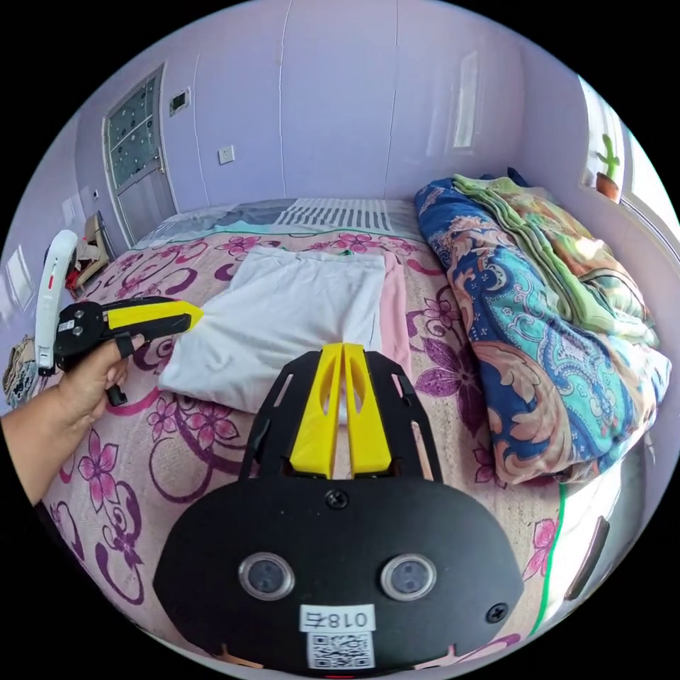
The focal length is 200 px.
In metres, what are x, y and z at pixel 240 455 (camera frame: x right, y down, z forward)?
(-0.112, 0.120, 0.185)

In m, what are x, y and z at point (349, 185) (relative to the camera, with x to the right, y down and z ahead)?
(0.041, -0.841, 0.852)

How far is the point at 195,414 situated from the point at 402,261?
1.597 ft

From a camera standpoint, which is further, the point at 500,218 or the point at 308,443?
the point at 500,218

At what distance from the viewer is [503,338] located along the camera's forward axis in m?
0.203

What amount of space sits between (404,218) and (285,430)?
34.87 inches

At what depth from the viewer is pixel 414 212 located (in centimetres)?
74.9

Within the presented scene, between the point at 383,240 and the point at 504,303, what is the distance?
38.0 centimetres

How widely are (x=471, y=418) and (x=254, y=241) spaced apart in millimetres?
659

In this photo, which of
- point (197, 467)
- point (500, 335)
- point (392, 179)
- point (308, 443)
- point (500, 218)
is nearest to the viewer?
point (308, 443)

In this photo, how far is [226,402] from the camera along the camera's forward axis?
0.208m

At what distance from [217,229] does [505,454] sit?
3.190 feet

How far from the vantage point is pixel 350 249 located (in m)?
0.454

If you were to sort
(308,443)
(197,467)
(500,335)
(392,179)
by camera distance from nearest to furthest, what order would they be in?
(308,443) < (197,467) < (500,335) < (392,179)

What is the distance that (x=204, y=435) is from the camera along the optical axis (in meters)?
0.190

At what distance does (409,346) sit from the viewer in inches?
11.14

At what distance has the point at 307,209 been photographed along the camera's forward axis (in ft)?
2.475

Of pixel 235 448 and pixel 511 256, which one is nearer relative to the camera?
pixel 235 448

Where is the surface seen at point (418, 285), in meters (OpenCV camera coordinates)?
(0.155, -0.121, 0.374)

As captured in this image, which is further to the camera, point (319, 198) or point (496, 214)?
point (319, 198)

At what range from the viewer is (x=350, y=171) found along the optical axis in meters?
0.792

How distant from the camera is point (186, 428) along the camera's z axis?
191 mm

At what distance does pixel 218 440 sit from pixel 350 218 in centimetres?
80.4
